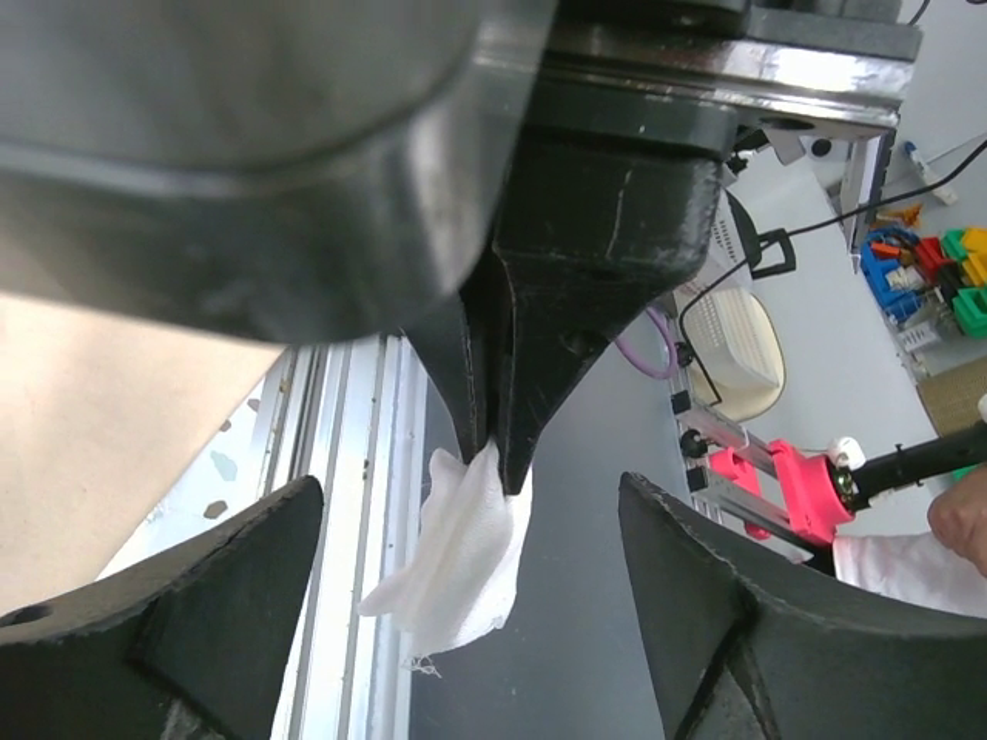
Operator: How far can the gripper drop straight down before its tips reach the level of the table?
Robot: The tips are 0.228 m up.
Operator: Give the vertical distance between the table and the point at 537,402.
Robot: It's 0.257 m up.
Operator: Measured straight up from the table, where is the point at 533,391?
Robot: Its height is 0.259 m.
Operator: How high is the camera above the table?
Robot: The camera is at 0.329 m.
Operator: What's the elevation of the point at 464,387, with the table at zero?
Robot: It's 0.245 m up.
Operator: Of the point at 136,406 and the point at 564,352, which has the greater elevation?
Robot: It's the point at 564,352.
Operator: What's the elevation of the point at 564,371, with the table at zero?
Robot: Its height is 0.269 m.
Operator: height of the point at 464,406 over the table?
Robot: Its height is 0.239 m.
